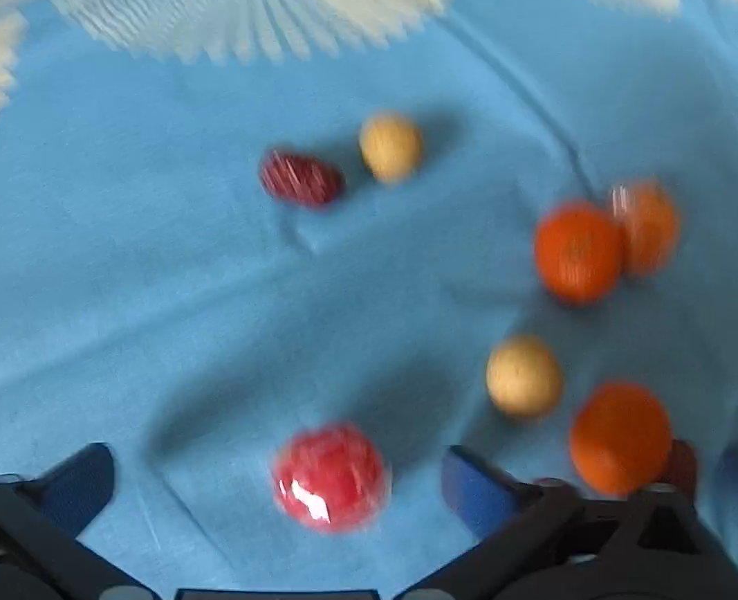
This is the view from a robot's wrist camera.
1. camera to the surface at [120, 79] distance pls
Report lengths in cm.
22.1
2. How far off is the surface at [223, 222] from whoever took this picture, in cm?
18.6
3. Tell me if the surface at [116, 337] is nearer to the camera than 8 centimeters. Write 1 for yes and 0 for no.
0
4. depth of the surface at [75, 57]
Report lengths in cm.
22.7
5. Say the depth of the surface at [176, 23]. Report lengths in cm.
24.5
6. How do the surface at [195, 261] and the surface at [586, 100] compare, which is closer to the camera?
surface at [195, 261]
